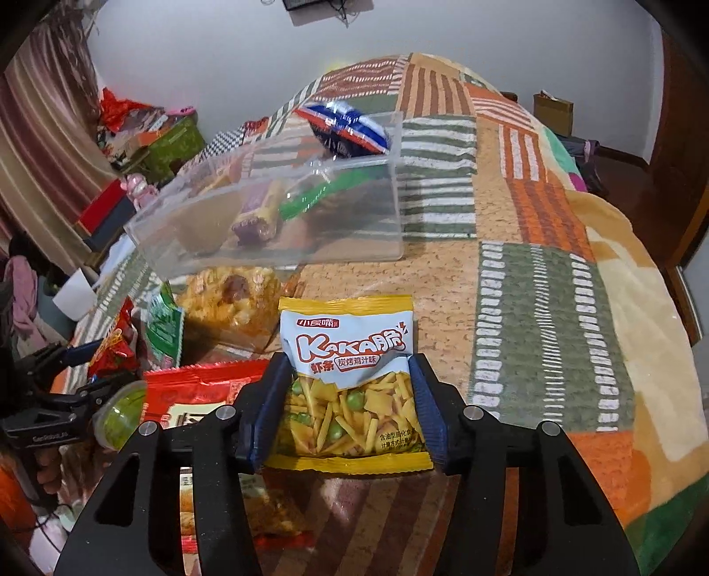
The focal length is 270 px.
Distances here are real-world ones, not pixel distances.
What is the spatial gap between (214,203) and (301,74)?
1488mm

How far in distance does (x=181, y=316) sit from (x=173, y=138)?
5.558 ft

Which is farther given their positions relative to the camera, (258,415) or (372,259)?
(372,259)

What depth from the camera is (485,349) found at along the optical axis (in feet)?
0.404

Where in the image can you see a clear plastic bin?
[310,221]

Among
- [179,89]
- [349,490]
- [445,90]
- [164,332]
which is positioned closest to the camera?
[349,490]

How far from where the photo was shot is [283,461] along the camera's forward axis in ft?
0.286

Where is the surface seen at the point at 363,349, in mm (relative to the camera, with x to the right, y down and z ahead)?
(7, 24, 116)

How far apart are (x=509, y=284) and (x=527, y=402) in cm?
7.4

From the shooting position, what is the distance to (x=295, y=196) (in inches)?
6.03

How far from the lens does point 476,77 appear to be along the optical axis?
46.8 centimetres

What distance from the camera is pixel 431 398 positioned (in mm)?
85

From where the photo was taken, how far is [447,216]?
7.72 inches

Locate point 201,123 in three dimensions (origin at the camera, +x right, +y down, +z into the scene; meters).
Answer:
(-0.974, -1.144, 1.386)

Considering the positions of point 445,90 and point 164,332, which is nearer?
point 164,332

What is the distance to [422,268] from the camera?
16.8cm

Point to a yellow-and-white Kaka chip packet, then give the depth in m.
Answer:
[349,354], 0.114 m

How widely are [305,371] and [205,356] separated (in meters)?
0.095

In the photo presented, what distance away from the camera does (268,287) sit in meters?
0.159
